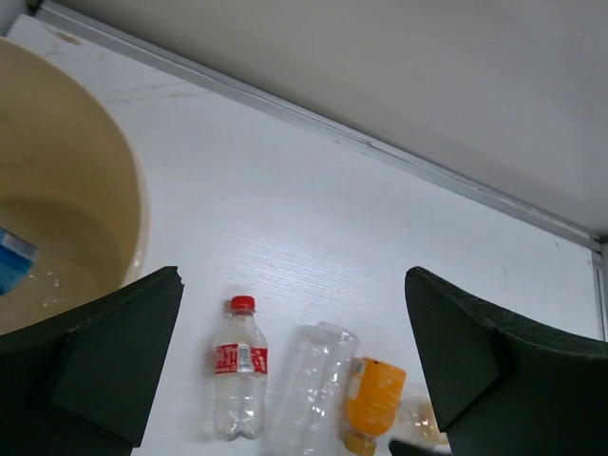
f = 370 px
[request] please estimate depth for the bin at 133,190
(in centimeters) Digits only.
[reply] 24.4
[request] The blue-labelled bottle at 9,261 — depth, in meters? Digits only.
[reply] 0.307
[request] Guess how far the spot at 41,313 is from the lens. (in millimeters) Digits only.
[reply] 387
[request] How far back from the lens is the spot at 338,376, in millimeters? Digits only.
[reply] 503
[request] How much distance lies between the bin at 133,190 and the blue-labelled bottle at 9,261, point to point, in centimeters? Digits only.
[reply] 15.6
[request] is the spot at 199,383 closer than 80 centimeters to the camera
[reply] yes
